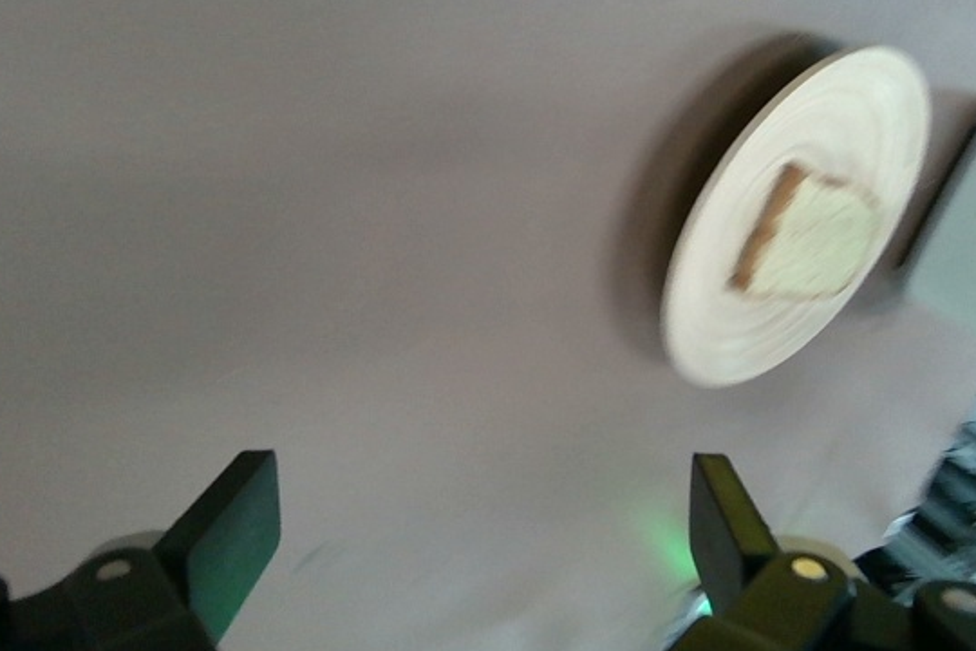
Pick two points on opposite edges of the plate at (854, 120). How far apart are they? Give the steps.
Real size ≈ 30.3 cm
Edges: (687, 377), (903, 53)
Size in the image = √((903 − 687)² + (377 − 53)²) = 389 px
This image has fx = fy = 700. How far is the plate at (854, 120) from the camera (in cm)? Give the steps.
Distance = focal length × real size ÷ size in the image = 700 × 30.3 ÷ 389 = 54.5 cm
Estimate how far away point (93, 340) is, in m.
0.321
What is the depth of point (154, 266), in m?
0.322
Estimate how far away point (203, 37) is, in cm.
29.0
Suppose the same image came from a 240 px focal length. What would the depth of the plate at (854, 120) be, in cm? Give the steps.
Distance = focal length × real size ÷ size in the image = 240 × 30.3 ÷ 389 = 18.7 cm
